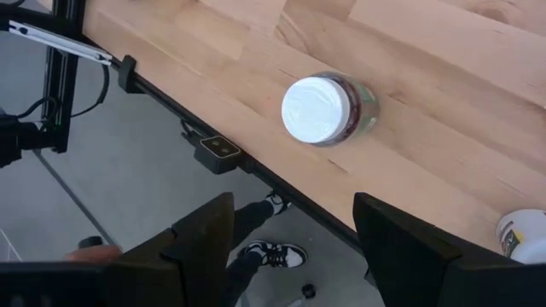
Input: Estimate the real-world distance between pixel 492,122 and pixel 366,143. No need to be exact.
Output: ~111 mm
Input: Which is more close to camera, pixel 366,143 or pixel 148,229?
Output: pixel 366,143
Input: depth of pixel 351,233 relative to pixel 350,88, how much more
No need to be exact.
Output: ~114 mm
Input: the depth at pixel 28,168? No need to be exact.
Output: ~3075 mm
